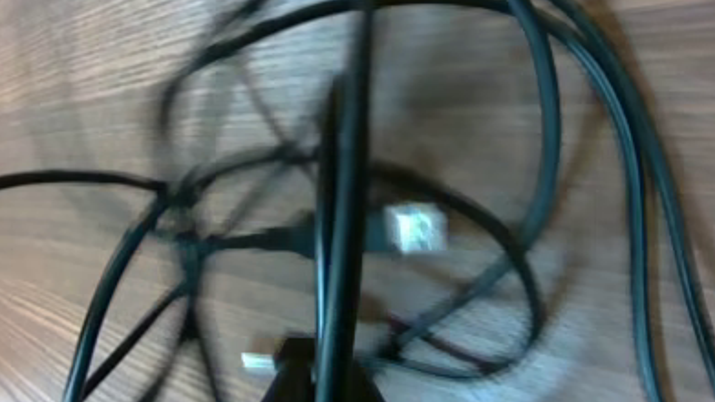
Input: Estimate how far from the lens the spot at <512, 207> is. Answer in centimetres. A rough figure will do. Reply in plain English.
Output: About 15 cm.
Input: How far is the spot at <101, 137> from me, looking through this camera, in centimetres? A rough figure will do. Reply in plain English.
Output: It's about 28 cm away.
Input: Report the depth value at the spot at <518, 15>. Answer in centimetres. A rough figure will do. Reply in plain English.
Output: Close to 13 cm.
